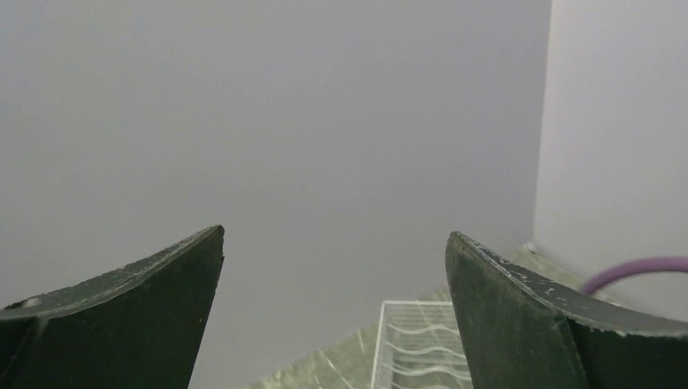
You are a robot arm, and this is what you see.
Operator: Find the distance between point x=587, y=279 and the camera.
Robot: 839 mm
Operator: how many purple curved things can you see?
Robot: there's just one purple curved thing.
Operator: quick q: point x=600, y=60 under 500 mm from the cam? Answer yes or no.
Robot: no
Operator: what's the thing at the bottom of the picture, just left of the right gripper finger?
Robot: it's a white wire rack with wavy bars.
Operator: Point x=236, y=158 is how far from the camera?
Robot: 582 mm
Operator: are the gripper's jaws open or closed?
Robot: the jaws are open, with a wide gap between them.
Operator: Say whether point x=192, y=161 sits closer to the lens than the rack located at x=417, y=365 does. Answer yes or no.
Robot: yes
